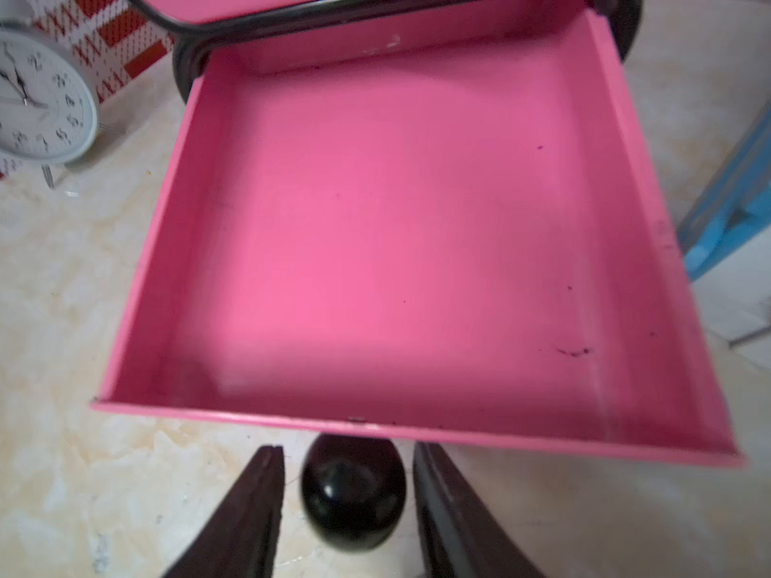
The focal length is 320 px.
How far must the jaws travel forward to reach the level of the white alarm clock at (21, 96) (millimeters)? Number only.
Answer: 268
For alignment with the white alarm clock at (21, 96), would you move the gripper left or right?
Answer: left
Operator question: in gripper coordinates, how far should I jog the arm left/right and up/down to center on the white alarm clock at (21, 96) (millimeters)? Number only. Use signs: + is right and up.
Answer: -296, 99
